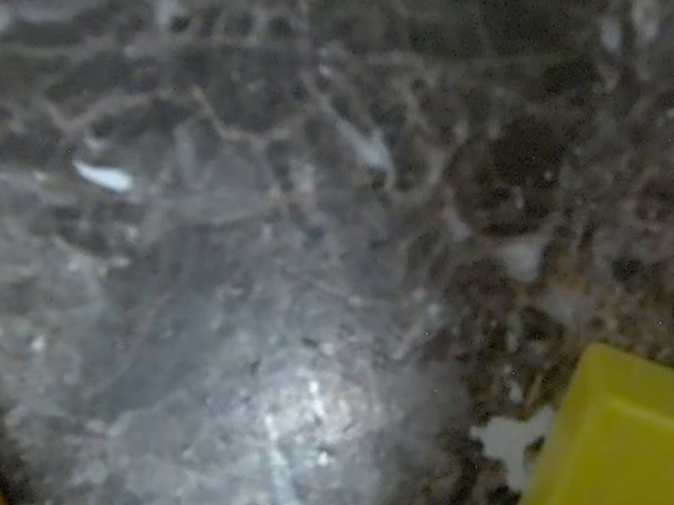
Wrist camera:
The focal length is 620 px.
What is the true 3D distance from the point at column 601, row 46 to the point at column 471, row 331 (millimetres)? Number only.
36
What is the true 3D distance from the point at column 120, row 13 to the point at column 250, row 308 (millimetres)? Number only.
33
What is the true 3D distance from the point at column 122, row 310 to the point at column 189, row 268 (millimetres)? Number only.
11
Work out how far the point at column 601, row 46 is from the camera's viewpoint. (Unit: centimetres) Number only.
6.3
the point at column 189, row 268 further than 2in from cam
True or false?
True.
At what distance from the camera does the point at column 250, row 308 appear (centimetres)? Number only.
8.6
